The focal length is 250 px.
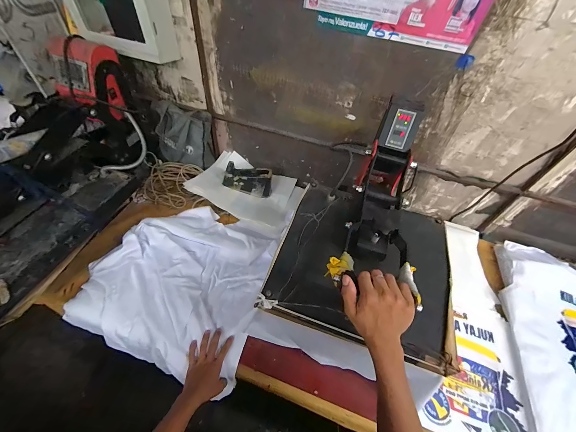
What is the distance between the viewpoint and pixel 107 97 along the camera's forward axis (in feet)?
2.743

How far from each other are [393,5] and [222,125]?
71.7cm

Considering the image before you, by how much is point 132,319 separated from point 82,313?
16.9cm

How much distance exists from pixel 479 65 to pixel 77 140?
122.4 centimetres

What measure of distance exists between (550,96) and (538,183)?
0.986 feet

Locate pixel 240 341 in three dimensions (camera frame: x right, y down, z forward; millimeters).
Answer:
(-131, 347, 686)

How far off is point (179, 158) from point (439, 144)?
3.237ft

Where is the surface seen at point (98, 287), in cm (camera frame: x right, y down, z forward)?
(-58.2, 21.9, 76.3)

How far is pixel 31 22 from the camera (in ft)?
2.612

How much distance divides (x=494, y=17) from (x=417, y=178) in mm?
494

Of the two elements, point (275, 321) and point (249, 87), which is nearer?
point (275, 321)

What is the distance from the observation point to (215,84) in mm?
944

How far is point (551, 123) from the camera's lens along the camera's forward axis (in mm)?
716

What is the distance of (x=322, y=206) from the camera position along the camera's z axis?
668 mm

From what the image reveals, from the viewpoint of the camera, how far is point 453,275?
889 millimetres

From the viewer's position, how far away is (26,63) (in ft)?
2.754

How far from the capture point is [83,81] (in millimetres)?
749

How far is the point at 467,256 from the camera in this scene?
94.3 centimetres

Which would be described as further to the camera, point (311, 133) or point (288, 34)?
point (311, 133)

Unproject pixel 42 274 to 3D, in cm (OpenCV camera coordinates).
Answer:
(-64.4, 15.4, 65.2)
